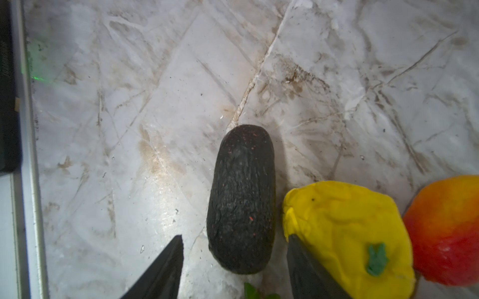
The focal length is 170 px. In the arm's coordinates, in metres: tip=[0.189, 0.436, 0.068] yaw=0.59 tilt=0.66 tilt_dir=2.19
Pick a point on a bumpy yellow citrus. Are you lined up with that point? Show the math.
Bumpy yellow citrus: pixel (344, 233)
Going straight down, the gripper lands at: (234, 239)
Offset right in the image ≈ 0.054 m
Offset up in the image ≈ 0.008 m
Image right, in the arm's axes = (cos(yaw), sin(yaw)) = (cos(0.59), sin(0.59)) = (0.831, 0.556)
Image up, in the arm's axes = (-sin(yaw), cos(yaw)) = (-0.556, 0.831)
Move = offset right · image right + offset up · image up = 0.054 · (0.831, 0.556) + 0.008 · (-0.556, 0.831) = (0.040, 0.037) m
Target = tip + move = (0.189, 0.436) + (0.040, 0.037) = (0.229, 0.473) m
Distance to move = √(0.040² + 0.037²) = 0.054 m
Lined up (within 0.02 m)? 0.054 ≥ 0.02, so no
